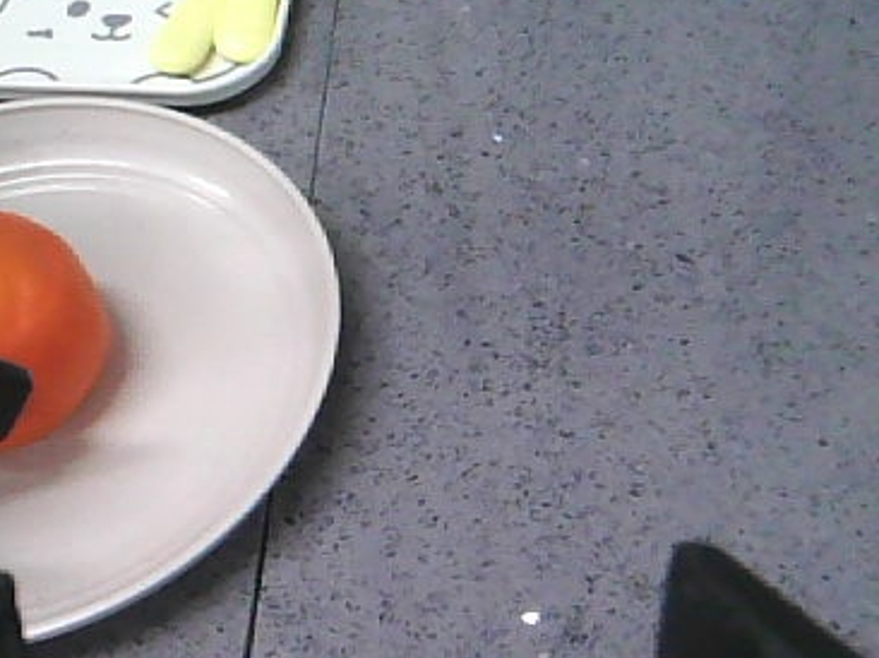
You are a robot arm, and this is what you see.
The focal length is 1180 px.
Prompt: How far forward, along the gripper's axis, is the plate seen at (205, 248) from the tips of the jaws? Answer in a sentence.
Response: In the pointing direction, the distance still to close between the jaws and the plate seen at (205, 248) is 27.3 cm.

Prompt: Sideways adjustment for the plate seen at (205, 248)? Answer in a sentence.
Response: For the fingers to line up with the plate seen at (205, 248), the hand should shift 4.7 cm left.

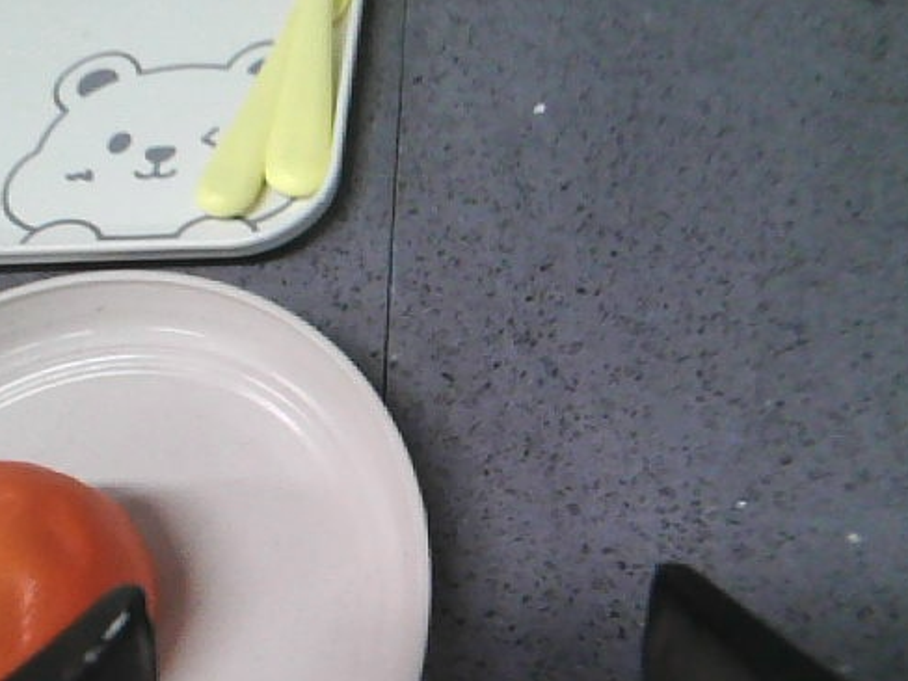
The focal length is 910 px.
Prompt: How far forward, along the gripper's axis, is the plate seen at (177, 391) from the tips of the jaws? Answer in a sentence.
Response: In the pointing direction, the distance still to close between the jaws and the plate seen at (177, 391) is 15.7 cm.

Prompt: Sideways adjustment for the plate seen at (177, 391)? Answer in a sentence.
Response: For the fingers to line up with the plate seen at (177, 391), the hand should shift 6.8 cm left.

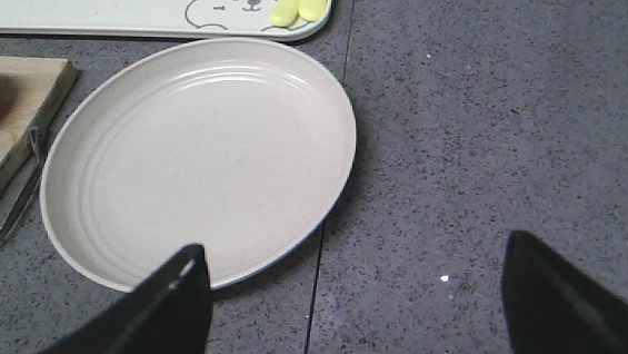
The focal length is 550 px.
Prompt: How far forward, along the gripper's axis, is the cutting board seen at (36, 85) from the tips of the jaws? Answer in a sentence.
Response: In the pointing direction, the distance still to close between the jaws and the cutting board seen at (36, 85) is 29.7 cm.

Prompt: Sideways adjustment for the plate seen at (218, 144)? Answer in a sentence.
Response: For the fingers to line up with the plate seen at (218, 144), the hand should shift 9.8 cm left.

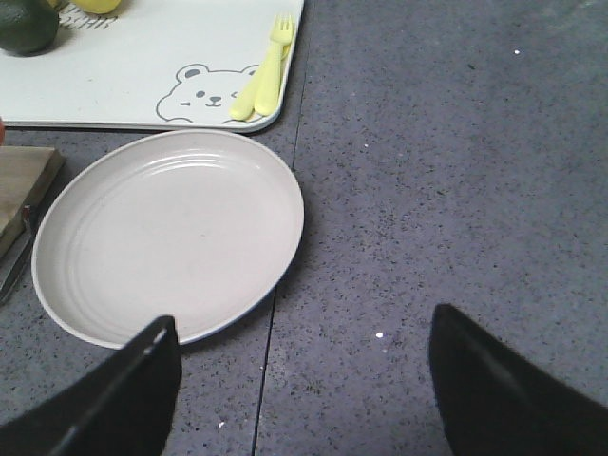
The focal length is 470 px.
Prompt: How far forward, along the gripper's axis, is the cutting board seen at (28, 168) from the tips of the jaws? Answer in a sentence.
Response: In the pointing direction, the distance still to close between the jaws and the cutting board seen at (28, 168) is 29.9 cm.

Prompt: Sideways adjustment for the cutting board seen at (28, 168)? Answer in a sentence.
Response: For the fingers to line up with the cutting board seen at (28, 168), the hand should shift 24.1 cm left.

